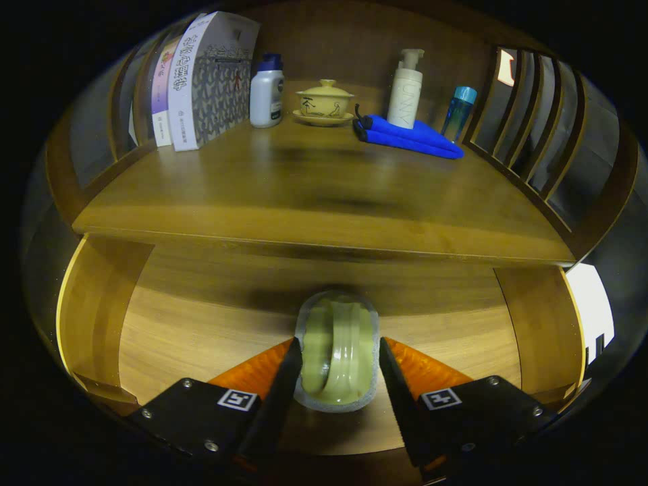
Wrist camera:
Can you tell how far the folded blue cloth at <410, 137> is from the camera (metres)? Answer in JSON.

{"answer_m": 0.223}

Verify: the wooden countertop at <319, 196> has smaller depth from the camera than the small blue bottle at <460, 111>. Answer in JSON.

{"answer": true}

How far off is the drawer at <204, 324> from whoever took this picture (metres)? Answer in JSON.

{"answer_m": 0.177}

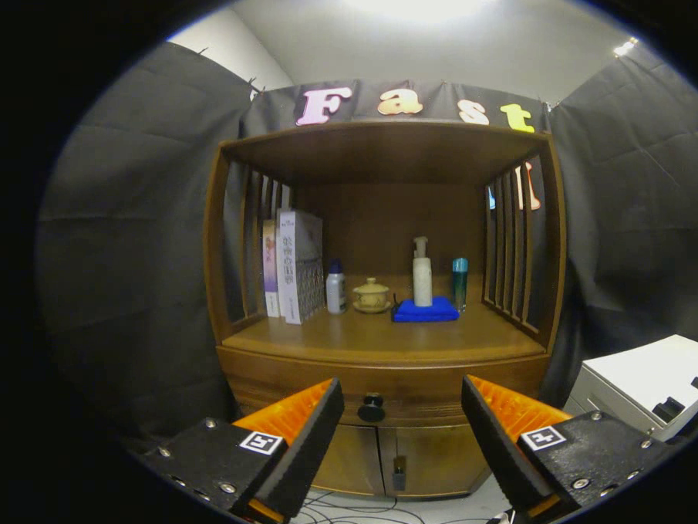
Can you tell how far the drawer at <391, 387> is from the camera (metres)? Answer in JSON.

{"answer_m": 0.306}

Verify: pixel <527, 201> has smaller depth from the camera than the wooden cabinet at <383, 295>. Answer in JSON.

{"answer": true}

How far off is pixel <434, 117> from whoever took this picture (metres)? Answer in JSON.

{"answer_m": 1.026}

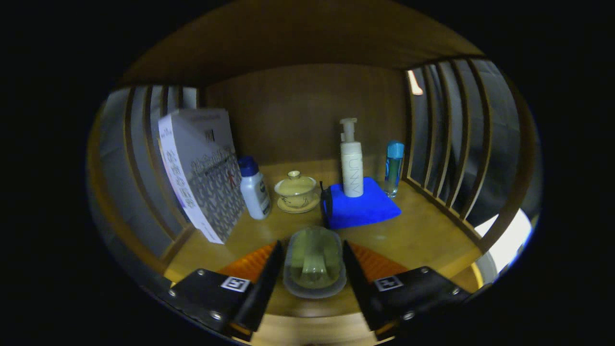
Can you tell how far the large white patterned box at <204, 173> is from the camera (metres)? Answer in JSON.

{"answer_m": 0.203}

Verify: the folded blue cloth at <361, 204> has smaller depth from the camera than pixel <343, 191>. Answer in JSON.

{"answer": true}

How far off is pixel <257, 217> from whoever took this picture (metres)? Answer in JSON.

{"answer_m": 0.283}

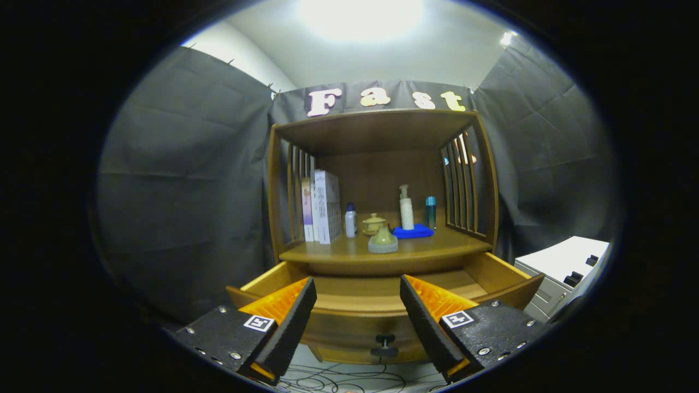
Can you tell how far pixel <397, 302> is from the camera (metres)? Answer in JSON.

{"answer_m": 0.339}

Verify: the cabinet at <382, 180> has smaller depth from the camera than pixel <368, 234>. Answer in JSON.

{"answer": false}

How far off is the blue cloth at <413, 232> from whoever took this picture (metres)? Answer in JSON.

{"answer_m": 0.528}

